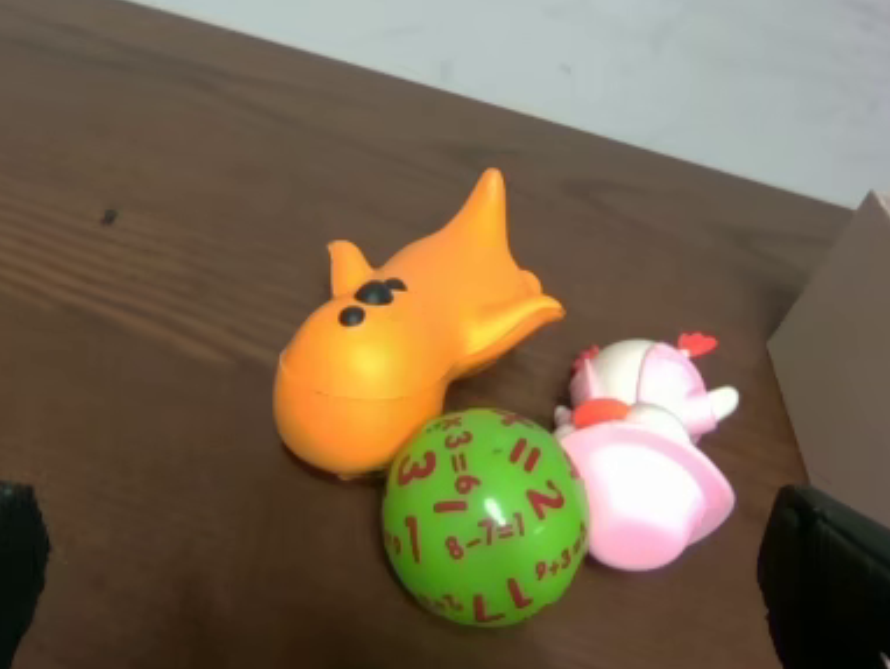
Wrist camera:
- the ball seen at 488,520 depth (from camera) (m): 0.213
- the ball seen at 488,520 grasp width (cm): 6.1
